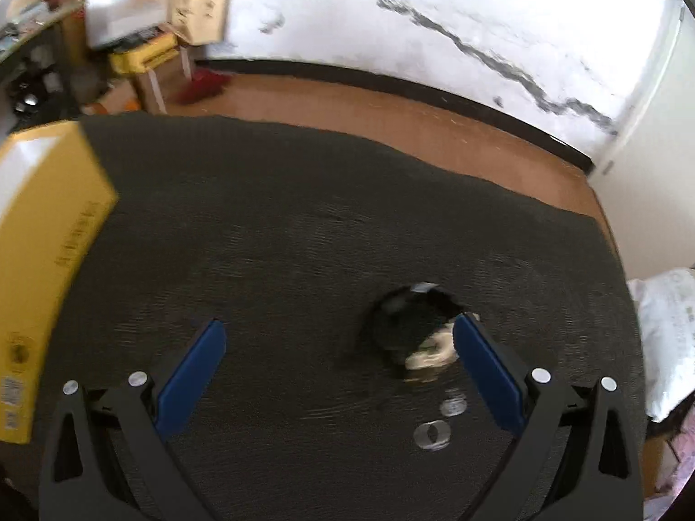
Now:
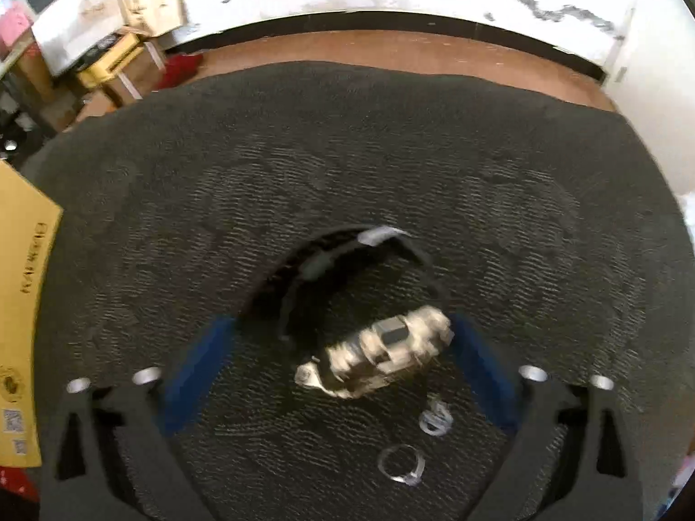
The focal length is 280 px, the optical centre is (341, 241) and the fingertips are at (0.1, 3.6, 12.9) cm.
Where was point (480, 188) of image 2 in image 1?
[484, 267]
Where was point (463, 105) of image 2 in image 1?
[479, 203]
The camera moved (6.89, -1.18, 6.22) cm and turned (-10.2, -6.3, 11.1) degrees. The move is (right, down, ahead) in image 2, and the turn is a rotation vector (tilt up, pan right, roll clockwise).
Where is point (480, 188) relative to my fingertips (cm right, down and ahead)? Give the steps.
Same point in image 1: (484, 267)
Lens distortion: too large to triangulate
Estimated depth ≈ 14.6 cm
Right of the camera ≈ 8.1 cm
Down from the camera ≈ -3.1 cm
Offset = (right, down, depth) - fingertips = (8.1, -3.1, 14.6) - (0.1, 3.6, 12.9) = (8.0, -6.7, 1.7) cm
Between the fingers? no
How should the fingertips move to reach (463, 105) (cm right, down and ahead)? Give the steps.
Same point in image 1: (479, 203)
Lens distortion: noticeable, but triangulation still works here
Without the rotation = (479, 203) rotated by (10.2, 6.3, -11.1) degrees = (512, 114)
Parallax in x = 512 - 463 = 49 px
Pixels from centre = 512 - 341 = 171 px
Depth = (focal length · move right - pixels from centre · move ahead) / parallax = (280 · 6.89 - 171 · 6.22) / 49 = (1929.2 - 1063.62) / 49 = 865.58 / 49 = 17.7 cm
Right of the camera ≈ 9.1 cm
Down from the camera ≈ -10.1 cm
Offset = (right, down, depth) - fingertips = (9.1, -10.1, 17.7) - (0.1, 3.6, 12.9) = (9.0, -13.7, 4.8) cm
Between the fingers? no
